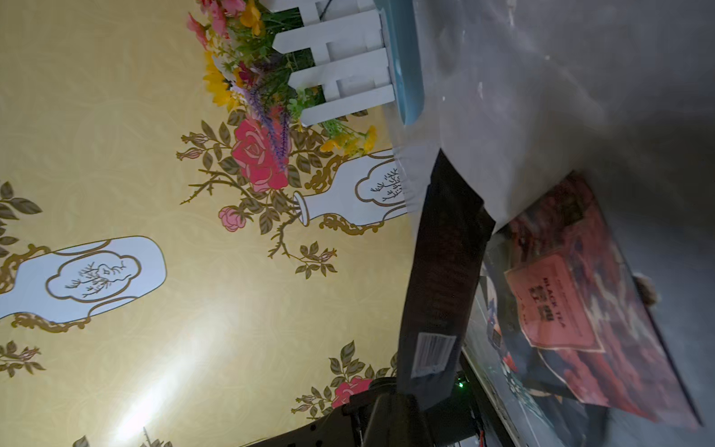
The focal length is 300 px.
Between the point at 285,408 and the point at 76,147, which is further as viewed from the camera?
the point at 285,408

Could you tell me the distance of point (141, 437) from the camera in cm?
68.8

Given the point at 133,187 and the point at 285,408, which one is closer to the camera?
the point at 133,187

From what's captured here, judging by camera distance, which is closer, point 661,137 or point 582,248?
point 661,137

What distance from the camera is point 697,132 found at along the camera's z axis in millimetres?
59

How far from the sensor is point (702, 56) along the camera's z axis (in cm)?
5.6

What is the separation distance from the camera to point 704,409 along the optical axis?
0.07 m

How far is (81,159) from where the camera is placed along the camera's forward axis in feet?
1.88

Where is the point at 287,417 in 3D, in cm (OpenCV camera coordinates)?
(-15.3, 40.6, 68.5)

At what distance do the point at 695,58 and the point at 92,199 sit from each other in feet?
2.44

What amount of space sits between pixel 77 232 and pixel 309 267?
0.40m

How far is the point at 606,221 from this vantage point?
9.0 centimetres

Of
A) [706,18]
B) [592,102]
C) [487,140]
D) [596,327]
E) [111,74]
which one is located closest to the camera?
[706,18]

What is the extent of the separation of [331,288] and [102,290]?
42.2 centimetres

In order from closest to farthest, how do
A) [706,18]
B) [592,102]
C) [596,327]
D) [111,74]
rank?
[706,18] → [592,102] → [596,327] → [111,74]

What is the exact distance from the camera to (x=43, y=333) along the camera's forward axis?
0.63 meters

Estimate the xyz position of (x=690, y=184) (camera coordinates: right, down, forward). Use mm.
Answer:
(78, -9, 63)

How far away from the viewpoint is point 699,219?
0.06 meters

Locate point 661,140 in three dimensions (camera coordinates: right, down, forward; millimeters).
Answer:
(75, -19, 68)

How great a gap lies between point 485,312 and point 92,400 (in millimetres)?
816

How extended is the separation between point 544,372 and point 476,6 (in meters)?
0.18

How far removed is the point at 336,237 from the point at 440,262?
473 mm

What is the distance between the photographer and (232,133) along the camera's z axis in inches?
22.24
